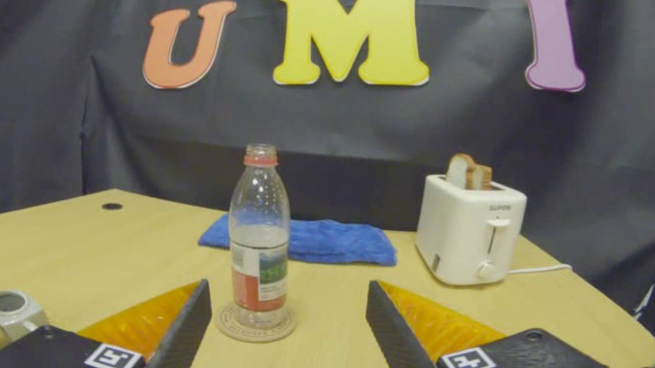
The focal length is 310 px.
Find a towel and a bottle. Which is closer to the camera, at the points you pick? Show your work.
Towel: pixel (327, 241), depth ~ 55.1 cm
Bottle: pixel (258, 202), depth ~ 27.8 cm
Compare the depths: 27.8 < 55.1
Closer: bottle
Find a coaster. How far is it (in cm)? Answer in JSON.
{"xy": [232, 328], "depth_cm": 28.4}
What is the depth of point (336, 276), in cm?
44.6
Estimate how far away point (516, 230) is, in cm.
34.2
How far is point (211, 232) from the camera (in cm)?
56.3
